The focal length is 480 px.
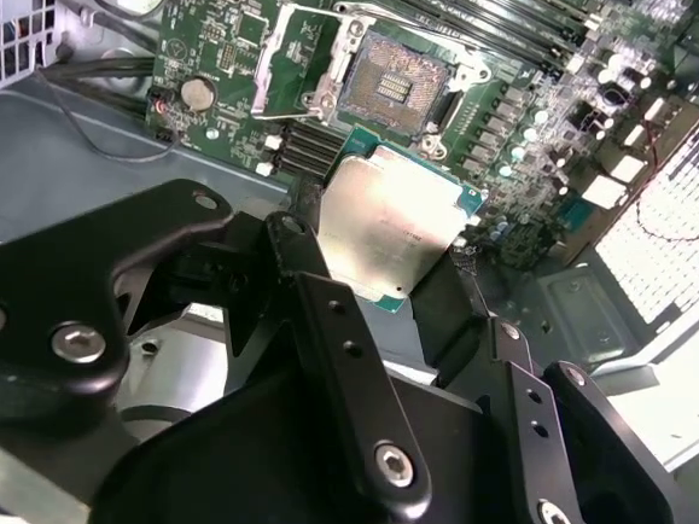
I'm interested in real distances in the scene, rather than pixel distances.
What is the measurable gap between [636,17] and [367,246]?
244 mm

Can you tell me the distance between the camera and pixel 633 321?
27.1 cm

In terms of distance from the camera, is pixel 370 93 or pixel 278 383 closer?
pixel 278 383

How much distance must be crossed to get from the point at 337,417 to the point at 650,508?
64 millimetres

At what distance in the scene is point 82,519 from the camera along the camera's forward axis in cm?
5.5

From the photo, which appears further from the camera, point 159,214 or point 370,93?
point 370,93

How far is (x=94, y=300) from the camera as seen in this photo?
0.068 metres

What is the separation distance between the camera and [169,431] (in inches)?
2.45

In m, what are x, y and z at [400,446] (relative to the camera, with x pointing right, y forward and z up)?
(0.007, 0.066, -0.025)

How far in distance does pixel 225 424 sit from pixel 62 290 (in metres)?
0.030

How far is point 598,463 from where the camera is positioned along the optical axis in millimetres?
99

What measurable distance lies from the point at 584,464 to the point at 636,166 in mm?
255

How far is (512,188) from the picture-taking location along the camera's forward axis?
1.110 ft

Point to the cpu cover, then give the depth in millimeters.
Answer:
[300, 51], 287 millimeters

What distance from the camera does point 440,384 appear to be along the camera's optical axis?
126 millimetres

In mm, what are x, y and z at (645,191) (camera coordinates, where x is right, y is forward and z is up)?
(183, 294, 44)

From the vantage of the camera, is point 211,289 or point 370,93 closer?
point 211,289

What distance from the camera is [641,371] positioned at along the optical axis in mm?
245
